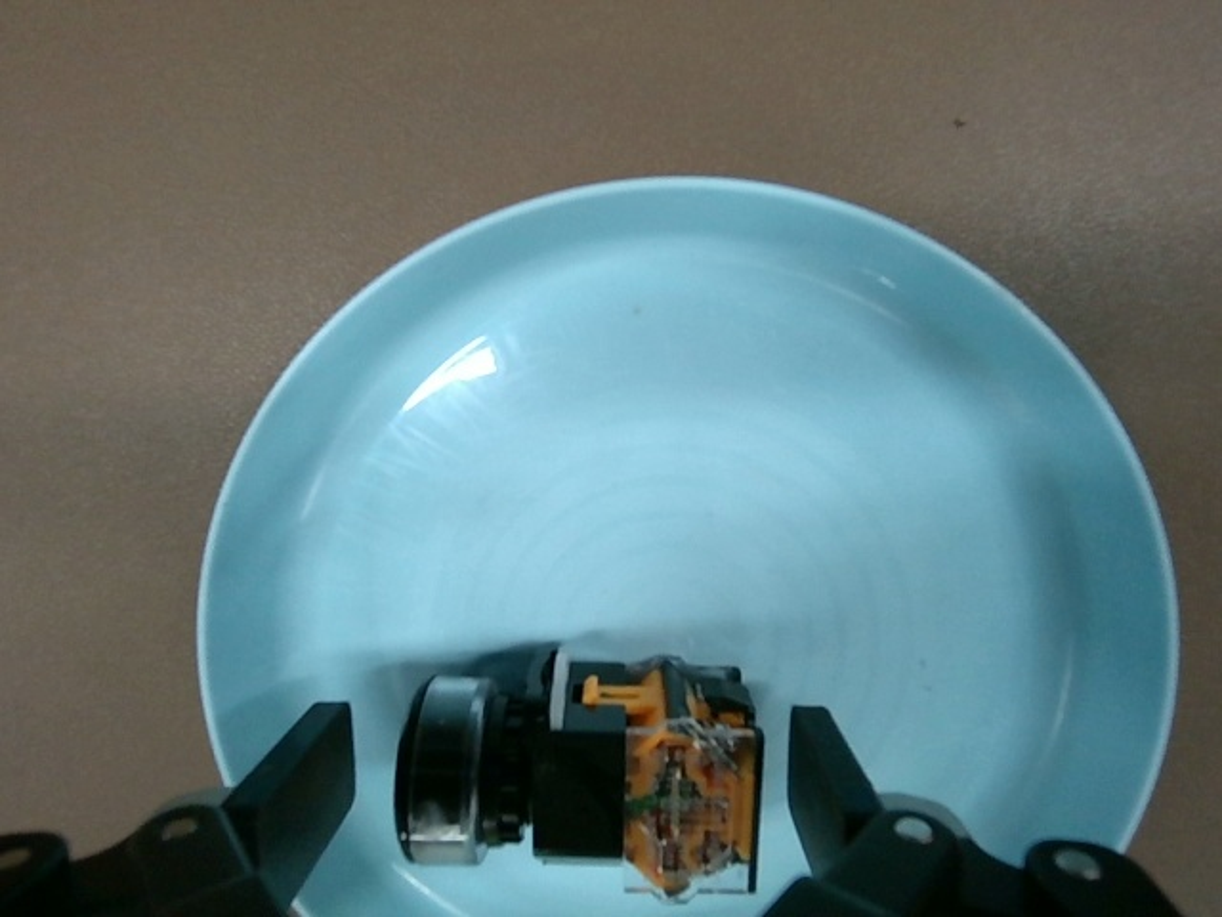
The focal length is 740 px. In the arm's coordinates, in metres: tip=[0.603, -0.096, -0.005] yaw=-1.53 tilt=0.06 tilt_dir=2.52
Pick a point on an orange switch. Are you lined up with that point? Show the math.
Orange switch: at (650, 784)
Going straight down, the gripper lands at: (570, 746)
Gap right in the image ~ 0.018 m
Gap up in the image ~ 0.008 m, ignoring height (the point only appears below the landing spot because of the viewpoint)
Image right, in the arm's axes = (cos(yaw), sin(yaw)) = (cos(-1.53), sin(-1.53)) = (0.041, -0.999)
Image up, in the arm's axes = (-sin(yaw), cos(yaw)) = (0.999, 0.041)
Move = gap right * image right + gap up * image up = 0.018 * (0.041, -0.999) + 0.008 * (0.999, 0.041) = (0.009, -0.018) m
New position = tip + move = (0.603, -0.096) + (0.009, -0.018) = (0.612, -0.114) m
Distance to move = sqrt(0.009**2 + (-0.018)**2) = 0.02012 m
Lined up (within 0.02 m)? 0.02012 >= 0.02, so no
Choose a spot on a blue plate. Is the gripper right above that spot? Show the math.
Blue plate: at (764, 440)
Going straight down, the gripper lands at: (570, 746)
Gap right in the image ~ 0.042 m
Gap up in the image ~ 0.068 m
Image right, in the arm's axes = (cos(yaw), sin(yaw)) = (cos(-1.53), sin(-1.53)) = (0.041, -0.999)
Image up, in the arm's axes = (-sin(yaw), cos(yaw)) = (0.999, 0.041)
Move = gap right * image right + gap up * image up = 0.042 * (0.041, -0.999) + 0.068 * (0.999, 0.041) = (0.070, -0.039) m
New position = tip + move = (0.603, -0.096) + (0.070, -0.039) = (0.673, -0.135) m
Distance to move = sqrt(0.070**2 + (-0.039)**2) = 0.080 m
Lined up (within 0.02 m)? 0.080 >= 0.02, so no
